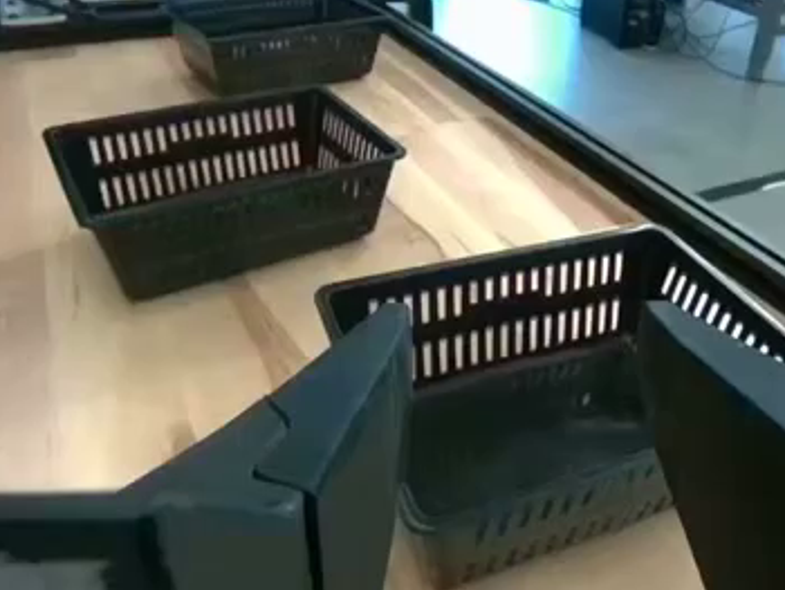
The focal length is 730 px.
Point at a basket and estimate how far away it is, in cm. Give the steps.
Pixel: (532, 465)
Opposite edges: (541, 247), (637, 520)
Size in pixels = √((637 - 541)² + (520 - 247)²) = 289 px
True size ≈ 10.9 cm
Distance from the camera = focal length · true size / size in pixels = 730 · 10.9 / 289 = 27.5 cm
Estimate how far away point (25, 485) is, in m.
0.251
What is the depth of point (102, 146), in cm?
38.8
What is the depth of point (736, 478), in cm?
7.6
